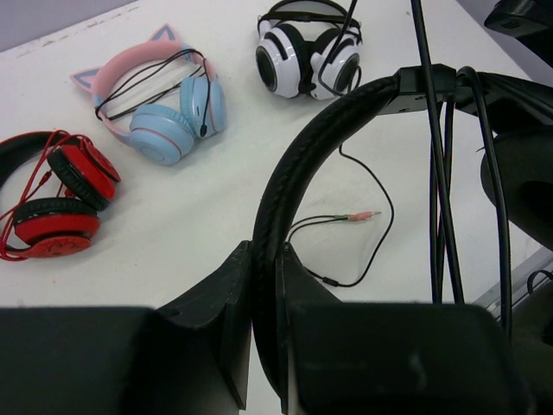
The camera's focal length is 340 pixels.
The distance between the lens and the spot at <388, 279> is 0.46 m.
The spot at <171, 118> sits 0.42 m from the camera.
The spot at <408, 27> and the spot at <530, 246> sit about 0.42 m from each other.
Between the spot at <530, 246> and the spot at <408, 27>, the lens is nearest to the spot at <530, 246>.
The camera depth at the spot at <167, 163> is 0.46 m.
From the lens, the spot at <142, 97> is about 0.51 m away.
